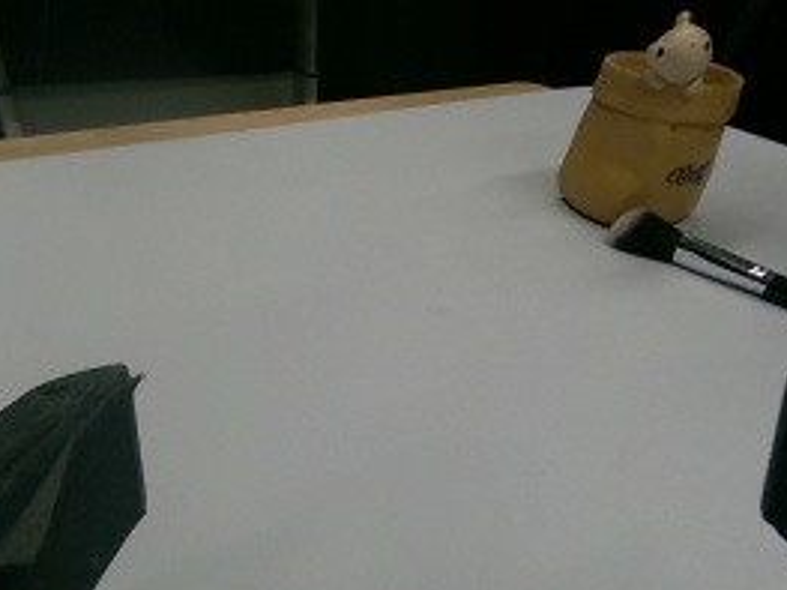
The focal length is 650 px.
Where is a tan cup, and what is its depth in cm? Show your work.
Position in the image: (638, 160)
Edges: (586, 114), (710, 164)
Span in the image = √((710 - 586)² + (164 - 114)²) = 134 px
True span ≈ 7.2 cm
Depth = focal length × true span / span in the image = 650 × 7.2 / 134 = 34.9 cm
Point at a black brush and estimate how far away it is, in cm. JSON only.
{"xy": [644, 232], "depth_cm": 33.1}
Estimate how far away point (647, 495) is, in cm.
20.4
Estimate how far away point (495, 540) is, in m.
0.186
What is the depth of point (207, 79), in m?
1.739
